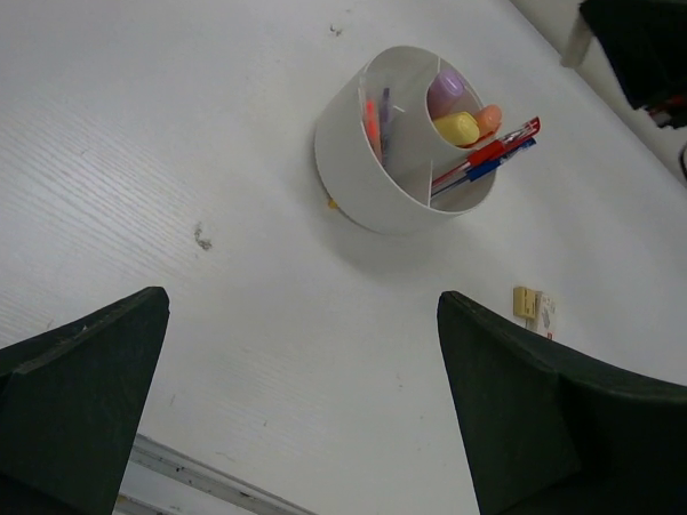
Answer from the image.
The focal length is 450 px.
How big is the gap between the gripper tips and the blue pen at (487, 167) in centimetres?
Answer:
28.8 centimeters
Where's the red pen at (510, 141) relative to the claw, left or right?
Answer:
right
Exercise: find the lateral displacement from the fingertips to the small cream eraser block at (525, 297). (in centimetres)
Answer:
right 23.5 centimeters
